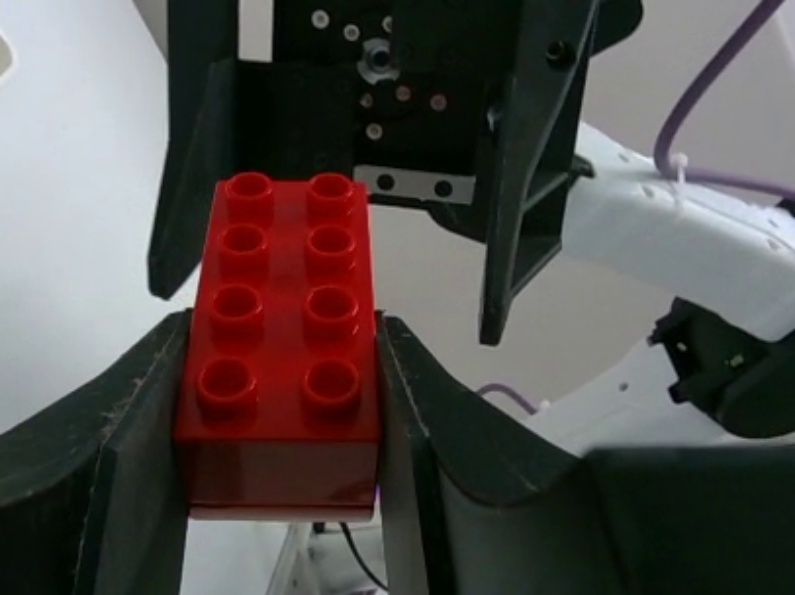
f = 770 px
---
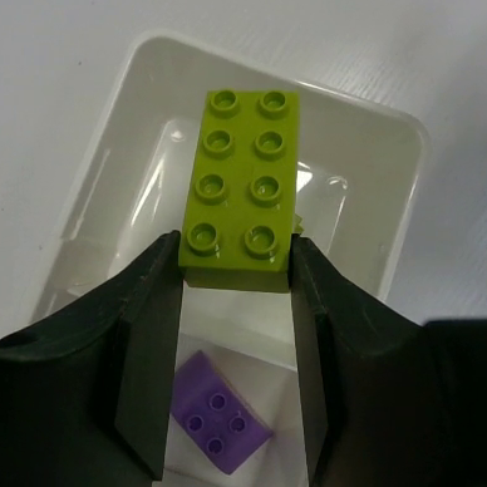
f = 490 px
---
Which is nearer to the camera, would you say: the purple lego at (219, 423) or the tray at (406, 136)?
the tray

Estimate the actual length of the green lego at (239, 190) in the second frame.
roughly 6.3 cm

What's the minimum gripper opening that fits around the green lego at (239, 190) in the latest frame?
roughly 3.0 cm

